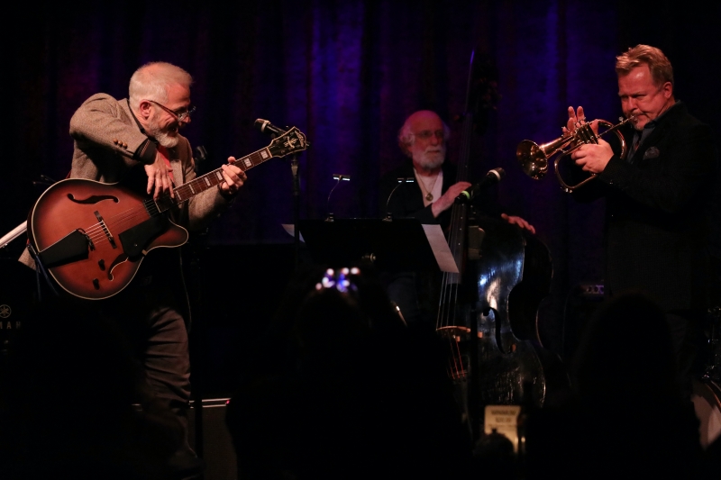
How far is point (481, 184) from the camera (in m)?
7.352
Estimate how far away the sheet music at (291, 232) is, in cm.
852.0
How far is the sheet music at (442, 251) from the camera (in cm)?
751.2
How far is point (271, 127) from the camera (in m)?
7.816
